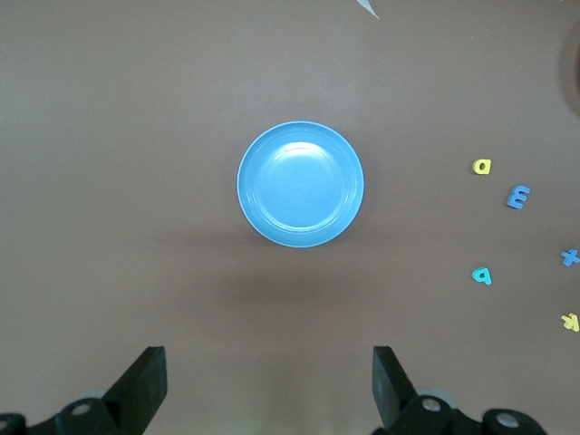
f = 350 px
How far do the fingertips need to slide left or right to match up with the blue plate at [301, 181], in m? Right 0.02 meters.
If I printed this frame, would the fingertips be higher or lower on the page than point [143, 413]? Higher.
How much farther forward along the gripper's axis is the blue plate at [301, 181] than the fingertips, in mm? 411 millimeters.
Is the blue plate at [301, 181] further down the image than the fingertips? No.
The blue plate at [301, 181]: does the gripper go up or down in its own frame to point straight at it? Up.
